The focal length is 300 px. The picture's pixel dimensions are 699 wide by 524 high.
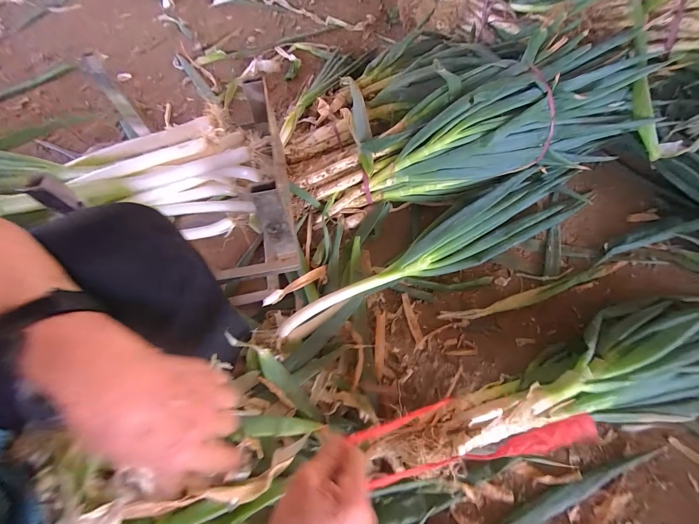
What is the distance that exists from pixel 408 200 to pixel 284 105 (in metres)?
0.585

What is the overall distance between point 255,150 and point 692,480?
1003 mm

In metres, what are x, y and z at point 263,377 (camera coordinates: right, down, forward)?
(-0.154, 0.209, 0.542)

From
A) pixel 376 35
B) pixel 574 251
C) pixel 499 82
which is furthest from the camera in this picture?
pixel 376 35

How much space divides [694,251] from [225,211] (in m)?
1.084

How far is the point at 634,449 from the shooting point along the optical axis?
0.577 meters

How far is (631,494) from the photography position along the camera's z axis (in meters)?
0.551

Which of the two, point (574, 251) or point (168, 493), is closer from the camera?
point (168, 493)

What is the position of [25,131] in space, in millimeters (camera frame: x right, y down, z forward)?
(-1115, -448, 1037)

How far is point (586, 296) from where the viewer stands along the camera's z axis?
70.3cm

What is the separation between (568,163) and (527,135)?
213 mm

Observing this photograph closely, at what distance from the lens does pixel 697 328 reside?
59.5 centimetres

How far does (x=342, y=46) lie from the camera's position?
1.157m

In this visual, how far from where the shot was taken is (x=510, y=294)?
28.16 inches

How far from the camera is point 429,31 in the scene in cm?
102.7

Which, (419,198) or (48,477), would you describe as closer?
(48,477)

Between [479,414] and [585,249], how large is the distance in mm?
529

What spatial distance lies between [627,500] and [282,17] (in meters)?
1.893

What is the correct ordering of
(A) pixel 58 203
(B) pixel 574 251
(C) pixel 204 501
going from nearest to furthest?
(A) pixel 58 203
(C) pixel 204 501
(B) pixel 574 251

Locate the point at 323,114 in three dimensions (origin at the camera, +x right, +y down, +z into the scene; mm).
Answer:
(-72, -420, 858)

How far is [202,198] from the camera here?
0.603m

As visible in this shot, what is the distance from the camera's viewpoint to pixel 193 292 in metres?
0.342

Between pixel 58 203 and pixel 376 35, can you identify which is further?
pixel 376 35
